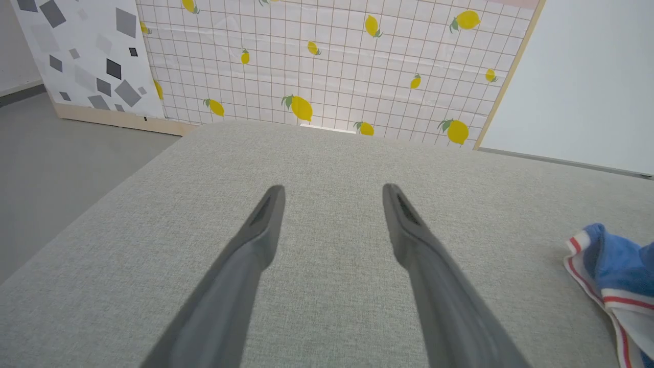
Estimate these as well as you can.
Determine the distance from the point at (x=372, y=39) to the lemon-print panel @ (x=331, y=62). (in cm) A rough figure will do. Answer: Around 14 cm.
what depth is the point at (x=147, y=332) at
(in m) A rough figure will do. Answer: 0.16 m, roughly.
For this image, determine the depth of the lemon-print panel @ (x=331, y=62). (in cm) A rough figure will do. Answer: 81 cm from the camera.
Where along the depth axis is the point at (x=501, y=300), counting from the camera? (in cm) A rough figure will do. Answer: Roughly 20 cm from the viewpoint.
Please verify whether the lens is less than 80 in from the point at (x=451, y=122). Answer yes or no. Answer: yes
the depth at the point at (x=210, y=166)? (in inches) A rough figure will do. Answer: The point at (x=210, y=166) sits about 13 in away.
